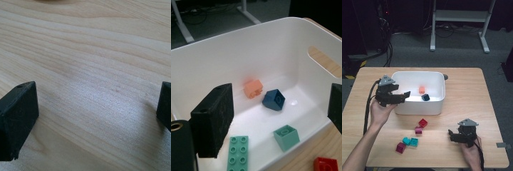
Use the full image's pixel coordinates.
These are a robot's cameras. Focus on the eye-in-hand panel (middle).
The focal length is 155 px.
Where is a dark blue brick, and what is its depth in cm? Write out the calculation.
Position in the image: (273, 99)
Opposite edges: (271, 108), (278, 89)
Size in pixels = sqrt((278 - 271)**2 + (108 - 89)**2) = 20 px
Real size ~ 4.0 cm
Distance from the camera = focal length * real size / size in pixels = 155 * 4.0 / 20 = 31.0 cm
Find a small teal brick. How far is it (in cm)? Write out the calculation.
Position in the image: (286, 136)
Opposite edges: (277, 142), (297, 131)
Size in pixels = sqrt((297 - 277)**2 + (142 - 131)**2) = 23 px
Real size ~ 4.1 cm
Distance from the camera = focal length * real size / size in pixels = 155 * 4.1 / 23 = 27.6 cm
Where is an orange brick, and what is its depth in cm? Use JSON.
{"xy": [253, 88], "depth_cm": 31.1}
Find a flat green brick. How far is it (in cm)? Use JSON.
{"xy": [237, 154], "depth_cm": 24.1}
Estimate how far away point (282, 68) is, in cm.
35.5
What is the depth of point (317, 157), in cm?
24.8
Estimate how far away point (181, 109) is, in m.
0.24
